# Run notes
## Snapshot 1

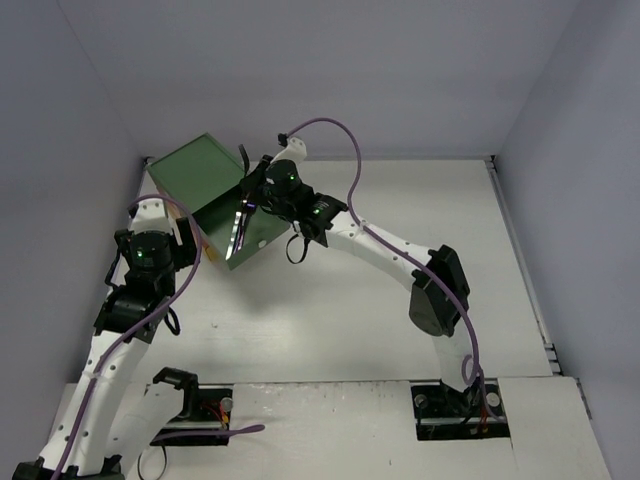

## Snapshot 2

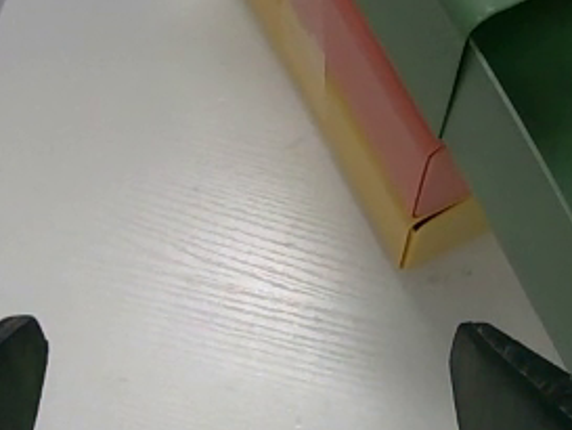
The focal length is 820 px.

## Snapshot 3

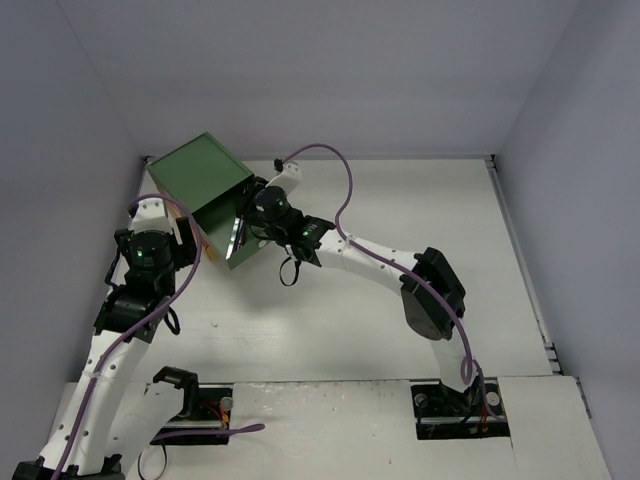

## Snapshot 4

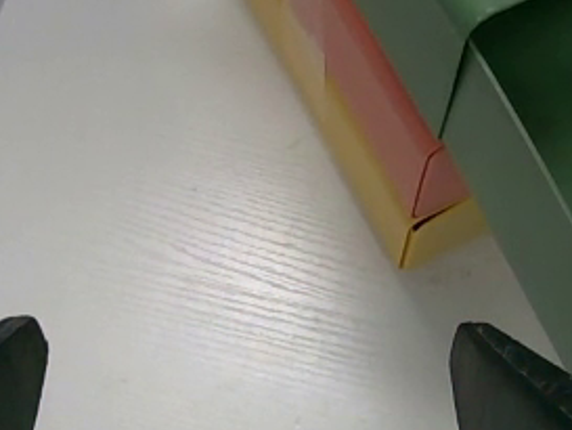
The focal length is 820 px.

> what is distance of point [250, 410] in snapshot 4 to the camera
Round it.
38cm
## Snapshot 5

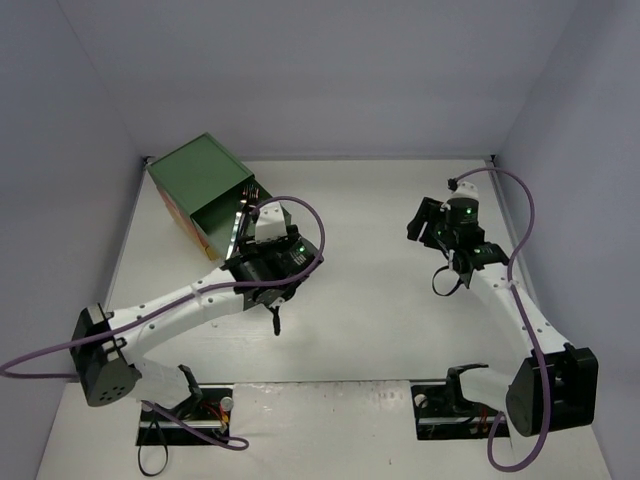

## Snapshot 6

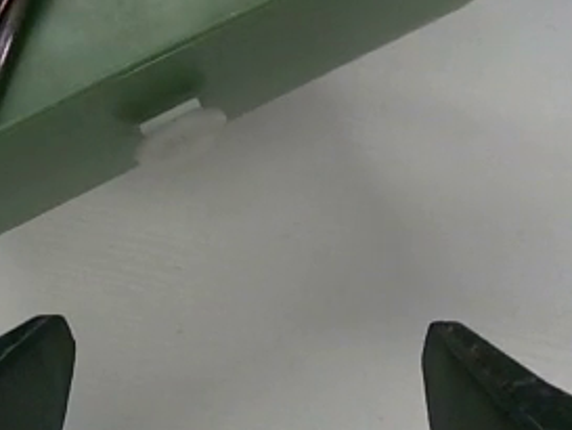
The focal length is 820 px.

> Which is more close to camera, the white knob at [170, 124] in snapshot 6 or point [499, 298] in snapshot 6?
the white knob at [170, 124] in snapshot 6
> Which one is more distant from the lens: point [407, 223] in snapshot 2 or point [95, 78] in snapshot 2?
point [95, 78] in snapshot 2
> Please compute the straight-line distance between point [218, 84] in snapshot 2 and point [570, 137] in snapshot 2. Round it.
23cm
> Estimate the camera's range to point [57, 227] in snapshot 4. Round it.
42cm
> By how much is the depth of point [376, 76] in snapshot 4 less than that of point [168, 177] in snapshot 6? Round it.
6cm
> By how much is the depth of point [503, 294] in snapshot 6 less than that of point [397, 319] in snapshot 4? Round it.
5cm
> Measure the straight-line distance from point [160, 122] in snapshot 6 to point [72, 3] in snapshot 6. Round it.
5cm
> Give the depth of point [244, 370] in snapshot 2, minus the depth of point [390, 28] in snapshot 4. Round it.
14cm
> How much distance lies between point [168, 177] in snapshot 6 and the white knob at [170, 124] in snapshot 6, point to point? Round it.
17cm
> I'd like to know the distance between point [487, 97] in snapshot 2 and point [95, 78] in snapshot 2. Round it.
30cm
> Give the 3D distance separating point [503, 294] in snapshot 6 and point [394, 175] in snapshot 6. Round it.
7cm
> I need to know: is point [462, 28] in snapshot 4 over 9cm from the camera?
yes
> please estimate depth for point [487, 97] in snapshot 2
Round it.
21cm
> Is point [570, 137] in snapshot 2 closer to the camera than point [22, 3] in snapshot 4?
yes
